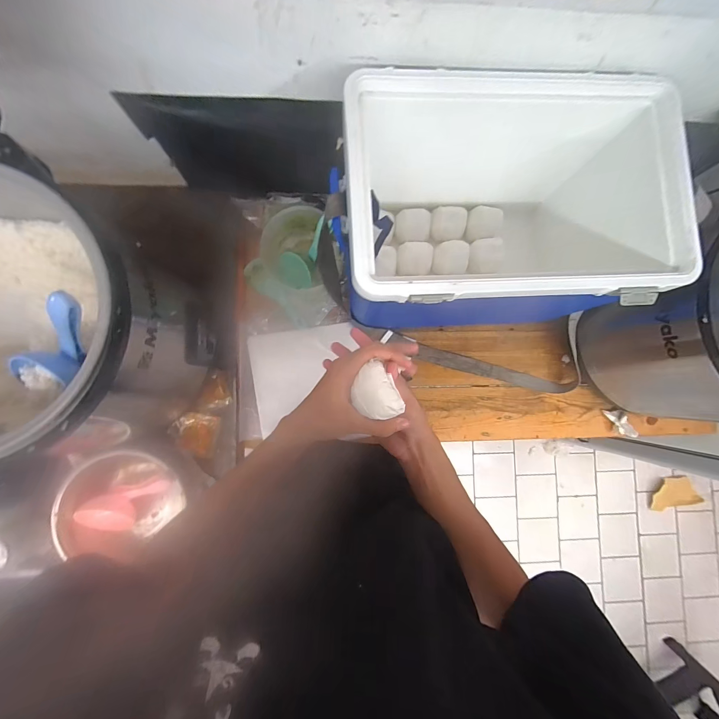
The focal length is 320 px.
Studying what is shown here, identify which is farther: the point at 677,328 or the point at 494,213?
the point at 494,213

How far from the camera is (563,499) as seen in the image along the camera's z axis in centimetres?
143.4

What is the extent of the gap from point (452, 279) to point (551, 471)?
138.7 cm

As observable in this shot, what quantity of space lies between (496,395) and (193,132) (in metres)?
0.825

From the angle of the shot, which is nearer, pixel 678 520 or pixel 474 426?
pixel 474 426

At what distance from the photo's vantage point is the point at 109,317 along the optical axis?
367 millimetres

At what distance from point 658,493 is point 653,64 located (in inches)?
66.07

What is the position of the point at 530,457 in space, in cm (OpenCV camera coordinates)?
(76.6, 43.9, 142.7)

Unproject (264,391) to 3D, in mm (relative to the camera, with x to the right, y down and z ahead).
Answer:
(-213, 72, 722)

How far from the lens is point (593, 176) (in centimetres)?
58.9

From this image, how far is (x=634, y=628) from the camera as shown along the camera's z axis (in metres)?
1.417

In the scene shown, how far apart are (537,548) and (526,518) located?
138 millimetres

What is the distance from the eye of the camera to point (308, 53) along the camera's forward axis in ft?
1.472

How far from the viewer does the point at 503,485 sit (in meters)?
1.424

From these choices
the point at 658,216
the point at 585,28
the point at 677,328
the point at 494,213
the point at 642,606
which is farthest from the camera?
the point at 642,606

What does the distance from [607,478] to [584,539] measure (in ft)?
0.969

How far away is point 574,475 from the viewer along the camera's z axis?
1432 mm

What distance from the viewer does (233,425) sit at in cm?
67.5

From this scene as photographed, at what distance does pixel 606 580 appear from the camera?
141.8 cm

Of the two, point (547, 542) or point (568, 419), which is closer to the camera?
point (568, 419)

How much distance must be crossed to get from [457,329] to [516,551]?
120.9 centimetres

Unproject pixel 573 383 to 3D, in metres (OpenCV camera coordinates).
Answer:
(0.500, 0.056, 0.747)

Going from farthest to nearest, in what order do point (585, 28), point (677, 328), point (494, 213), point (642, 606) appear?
point (642, 606) → point (494, 213) → point (677, 328) → point (585, 28)
